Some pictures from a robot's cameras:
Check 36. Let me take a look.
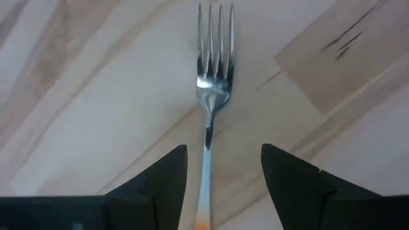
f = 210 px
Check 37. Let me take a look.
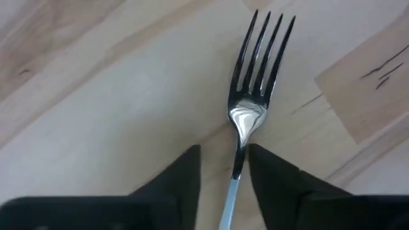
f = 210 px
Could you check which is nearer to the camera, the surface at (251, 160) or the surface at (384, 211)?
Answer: surface at (384, 211)
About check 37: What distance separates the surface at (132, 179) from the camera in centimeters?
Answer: 11.6
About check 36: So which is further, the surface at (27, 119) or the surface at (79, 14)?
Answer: surface at (27, 119)
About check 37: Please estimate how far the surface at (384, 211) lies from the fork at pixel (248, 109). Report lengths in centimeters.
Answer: 7.8
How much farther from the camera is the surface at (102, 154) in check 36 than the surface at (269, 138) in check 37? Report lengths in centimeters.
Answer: 4.0
